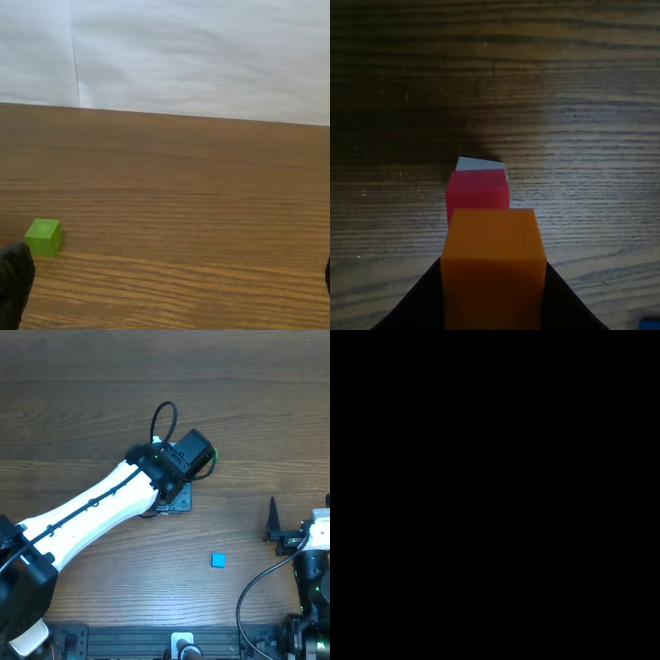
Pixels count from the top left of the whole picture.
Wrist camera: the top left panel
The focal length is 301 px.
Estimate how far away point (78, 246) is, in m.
0.325
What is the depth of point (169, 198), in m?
0.403
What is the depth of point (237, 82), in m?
0.595
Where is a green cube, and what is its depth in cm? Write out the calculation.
Position in the image: (43, 235)
Edges: (43, 218), (43, 256)
Apparent size = 256 - 218 = 38 px
True size ≈ 3.9 cm
Depth = focal length × true size / apparent size = 301 × 3.9 / 38 = 30.9 cm
